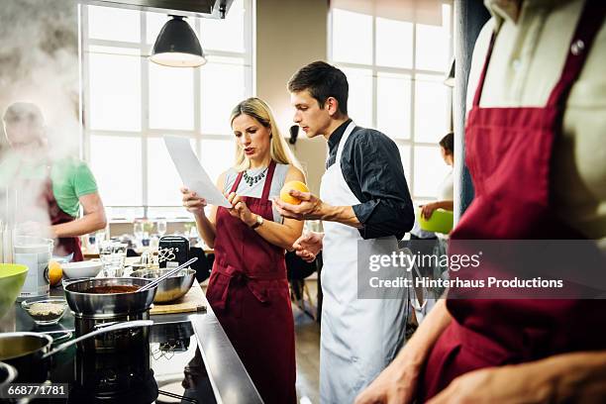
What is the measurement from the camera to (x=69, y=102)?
8.96ft

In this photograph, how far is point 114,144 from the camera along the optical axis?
711 cm

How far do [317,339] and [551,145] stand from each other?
3808mm

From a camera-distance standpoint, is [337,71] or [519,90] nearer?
[519,90]

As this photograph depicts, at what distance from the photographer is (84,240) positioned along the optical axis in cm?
474

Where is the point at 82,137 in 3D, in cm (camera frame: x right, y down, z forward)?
(-329, -97, 693)

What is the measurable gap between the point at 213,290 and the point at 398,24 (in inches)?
287

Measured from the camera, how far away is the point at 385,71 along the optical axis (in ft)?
26.8

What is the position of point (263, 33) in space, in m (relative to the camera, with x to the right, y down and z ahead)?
(-0.59, -2.56, 7.02)

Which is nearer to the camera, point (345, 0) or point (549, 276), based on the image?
point (549, 276)

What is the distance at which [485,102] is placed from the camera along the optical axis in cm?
83

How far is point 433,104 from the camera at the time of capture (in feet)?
27.9

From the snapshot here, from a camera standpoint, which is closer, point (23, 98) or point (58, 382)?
point (58, 382)

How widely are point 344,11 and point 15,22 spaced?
20.1ft

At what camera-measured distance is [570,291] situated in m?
0.71

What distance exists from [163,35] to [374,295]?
2751 millimetres

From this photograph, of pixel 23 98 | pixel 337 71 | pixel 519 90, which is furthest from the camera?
pixel 23 98

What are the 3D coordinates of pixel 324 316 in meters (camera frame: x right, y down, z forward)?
(0.09, 0.51, 2.07)

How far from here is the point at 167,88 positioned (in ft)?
23.9

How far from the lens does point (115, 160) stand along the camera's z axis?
7125mm

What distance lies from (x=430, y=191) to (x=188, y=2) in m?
7.50

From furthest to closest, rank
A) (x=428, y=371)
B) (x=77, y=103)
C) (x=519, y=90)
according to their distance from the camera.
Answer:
(x=77, y=103), (x=428, y=371), (x=519, y=90)

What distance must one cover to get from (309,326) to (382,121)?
4657 millimetres
